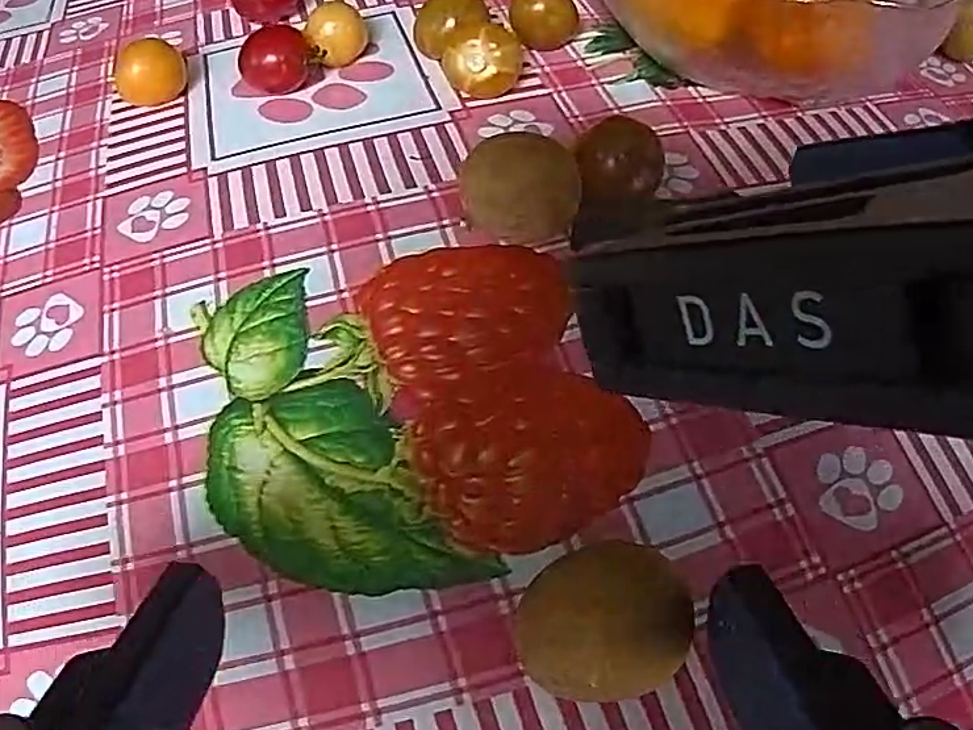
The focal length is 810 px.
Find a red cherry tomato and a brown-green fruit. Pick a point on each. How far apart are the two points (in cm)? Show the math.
Red cherry tomato: pixel (275, 51), depth ≈ 21.3 cm
Brown-green fruit: pixel (517, 182), depth ≈ 17.0 cm
Offset across the image ≈ 8.1 cm
Depth offset = 21.3 − 17.0 = 4.3 cm
Straight-line distance = √(offset across the image² + depth offset²) = √(8.1² + 4.3²) = 9.2 cm
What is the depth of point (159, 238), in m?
0.191
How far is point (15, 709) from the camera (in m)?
0.122
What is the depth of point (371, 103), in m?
0.221
